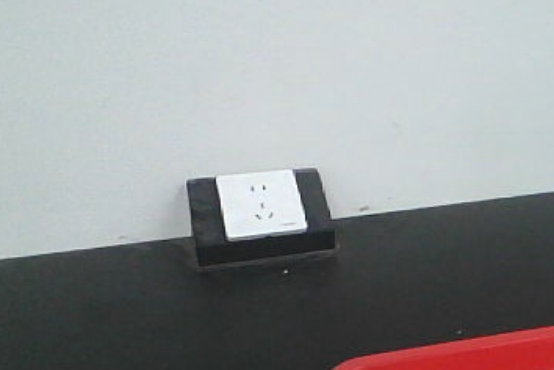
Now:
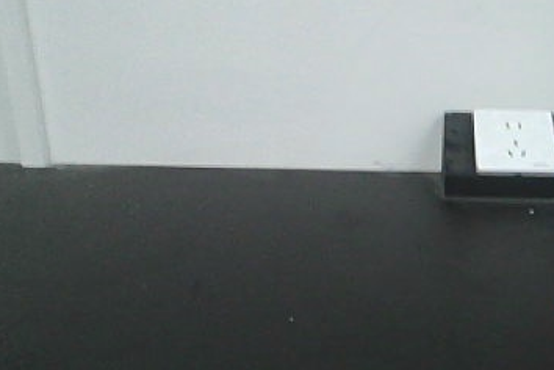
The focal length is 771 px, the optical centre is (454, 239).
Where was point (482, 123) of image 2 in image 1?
[227, 189]
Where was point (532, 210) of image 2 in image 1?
[286, 269]
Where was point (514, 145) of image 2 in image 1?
[260, 207]
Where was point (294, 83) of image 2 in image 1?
[19, 171]
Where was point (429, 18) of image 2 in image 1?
[156, 93]
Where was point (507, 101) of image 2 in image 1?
[249, 162]
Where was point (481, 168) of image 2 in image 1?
[231, 236]
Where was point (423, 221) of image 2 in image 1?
[179, 300]
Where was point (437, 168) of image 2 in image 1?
[187, 234]
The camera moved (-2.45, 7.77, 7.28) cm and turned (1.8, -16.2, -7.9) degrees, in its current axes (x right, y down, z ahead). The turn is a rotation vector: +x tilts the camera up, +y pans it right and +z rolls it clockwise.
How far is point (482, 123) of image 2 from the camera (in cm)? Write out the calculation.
Match in image 1: (227, 189)
Lens distortion: small
With the camera's turn undone = (227, 189) rotated by (-1.8, 16.2, 7.9) degrees = (458, 200)
Parallax in y = 200 - 123 = 77 px
Pixels from centre = 200 - 239 = -39 px
Depth = (focal length · move down - pixels from centre · move ahead) / parallax = (771 · 7.77 - (-39) · 7.28) / 77 = (5990.67 - (-283.92)) / 77 = 6274.59 / 77 = 81.5 cm
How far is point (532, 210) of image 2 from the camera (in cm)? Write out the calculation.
Match in image 1: (286, 269)
Lens distortion: small
With the camera's turn undone = (286, 269) rotated by (-1.8, 16.2, 7.9) degrees = (502, 284)
Parallax in y = 284 - 210 = 74 px
Pixels from centre = 284 - 239 = 45 px
Depth = (focal length · move down - pixels from centre · move ahead) / parallax = (771 · 7.77 - 45 · 7.28) / 74 = (5990.67 - 327.6) / 74 = 5663.07 / 74 = 76.5 cm
